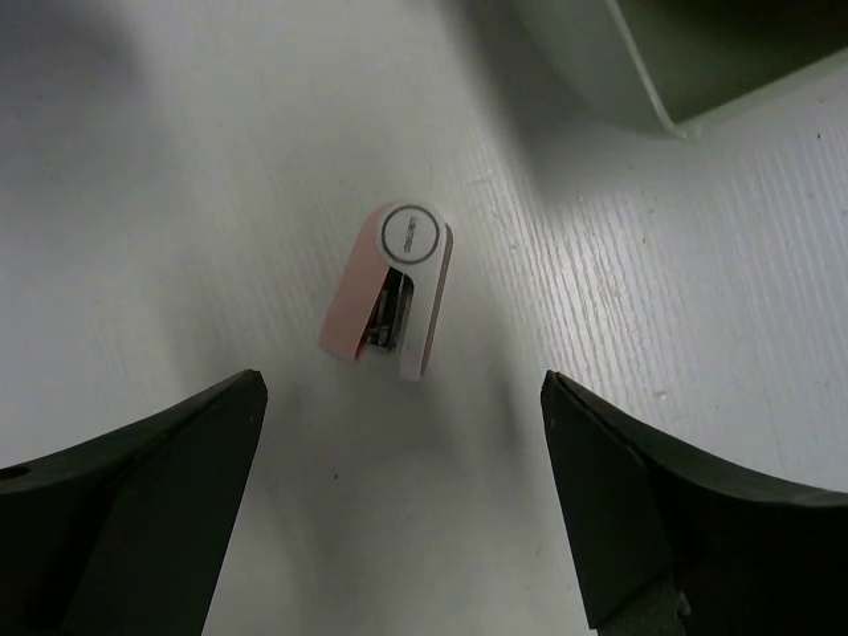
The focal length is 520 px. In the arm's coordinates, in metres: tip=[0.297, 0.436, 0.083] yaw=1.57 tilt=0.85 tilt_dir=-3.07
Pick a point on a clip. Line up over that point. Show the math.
Clip: at (388, 298)
Spot straight below the gripper: (416, 366)
Gap right in the picture ≈ -0.011 m
Gap up in the picture ≈ 0.024 m
Picture right, in the arm's axes = (cos(yaw), sin(yaw)) = (cos(1.57), sin(1.57)) = (0.001, 1.000)
Picture up, in the arm's axes = (-sin(yaw), cos(yaw)) = (-1.000, 0.001)
Move = gap right × picture right + gap up × picture up = -0.011 × (0.001, 1.000) + 0.024 × (-1.000, 0.001) = (-0.024, -0.011) m
New position = tip + move = (0.297, 0.436) + (-0.024, -0.011) = (0.273, 0.425) m
Distance to move = √((-0.024)² + (-0.011)²) = 0.026 m
Lined up before the move (within 0.02 m)? 0.026 ≥ 0.02, so no
